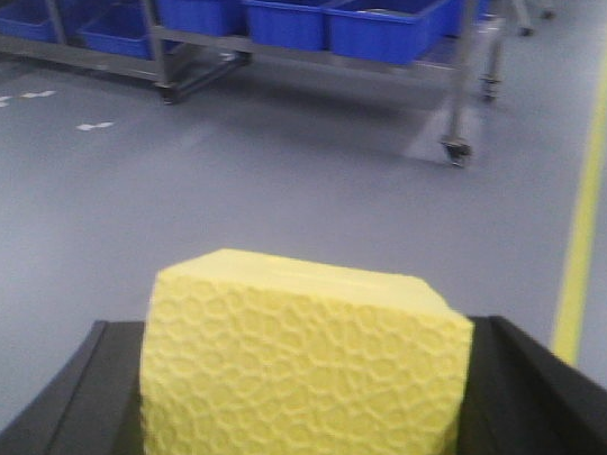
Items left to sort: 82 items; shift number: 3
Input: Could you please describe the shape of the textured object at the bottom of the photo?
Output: It is a chunky block with flat faces and angled corners.
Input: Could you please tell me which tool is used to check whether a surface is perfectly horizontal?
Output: A spirit level
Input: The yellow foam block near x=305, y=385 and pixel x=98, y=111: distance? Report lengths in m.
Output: 2.79 m
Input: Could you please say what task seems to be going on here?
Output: A gripper seems to be holding or carrying a yellow block above the floor.
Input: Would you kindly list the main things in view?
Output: Yellow textured block, dark gripper parts, grey floor, blue bins, metal racks with wheels, yellow floor line
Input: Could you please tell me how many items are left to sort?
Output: 82 items
